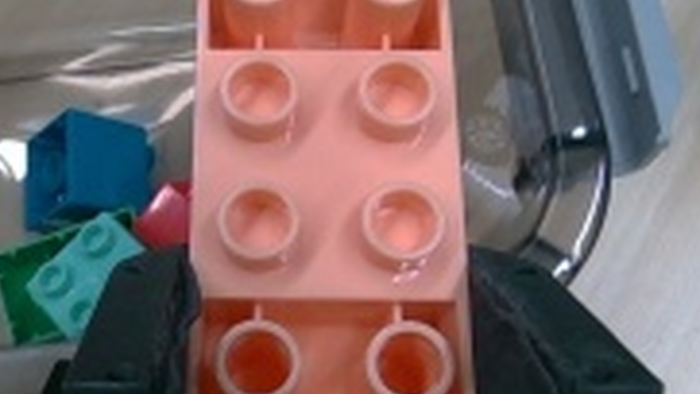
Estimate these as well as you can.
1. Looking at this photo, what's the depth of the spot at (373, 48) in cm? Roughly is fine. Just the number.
13
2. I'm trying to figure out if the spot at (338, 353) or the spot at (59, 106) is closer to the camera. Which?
spot at (338, 353)
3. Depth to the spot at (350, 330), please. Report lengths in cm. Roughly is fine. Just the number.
11
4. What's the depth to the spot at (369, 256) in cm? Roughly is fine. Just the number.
11
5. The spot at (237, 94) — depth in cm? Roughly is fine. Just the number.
12
